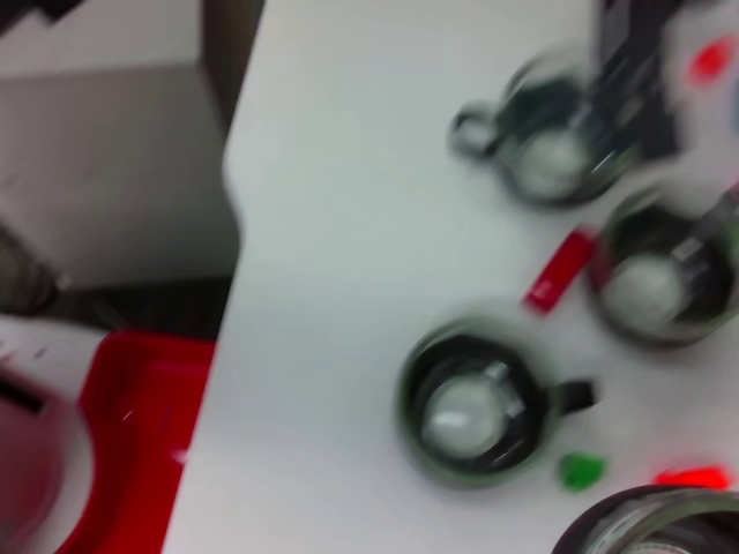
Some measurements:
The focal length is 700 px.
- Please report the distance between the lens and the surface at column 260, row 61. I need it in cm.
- 44.3 cm
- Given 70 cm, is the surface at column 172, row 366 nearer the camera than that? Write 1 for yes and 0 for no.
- 0
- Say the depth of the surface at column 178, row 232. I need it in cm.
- 99.0 cm
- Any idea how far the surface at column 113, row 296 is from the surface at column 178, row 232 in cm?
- 24.6 cm
